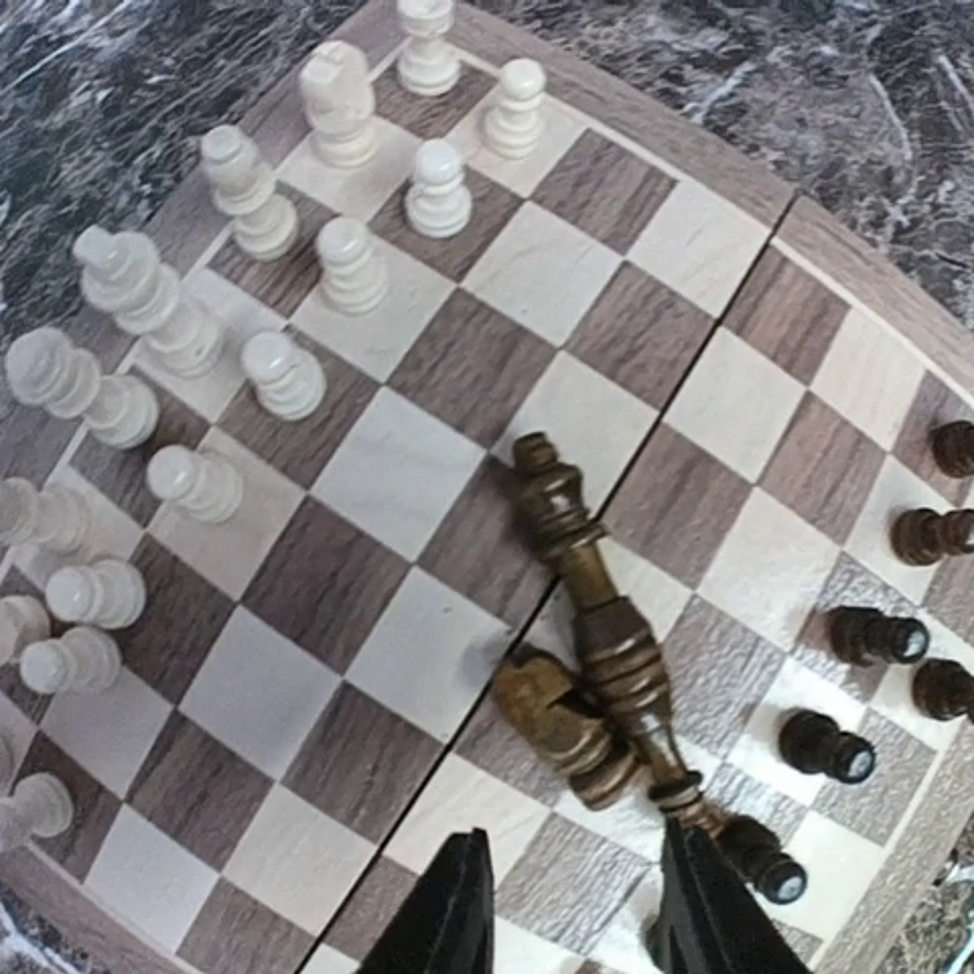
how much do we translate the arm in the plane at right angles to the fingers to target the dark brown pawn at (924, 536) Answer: Right by 9.1 centimeters / up by 0.9 centimeters.
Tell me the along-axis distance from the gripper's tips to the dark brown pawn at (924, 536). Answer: 8.3 centimeters.
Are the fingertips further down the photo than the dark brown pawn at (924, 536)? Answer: Yes.
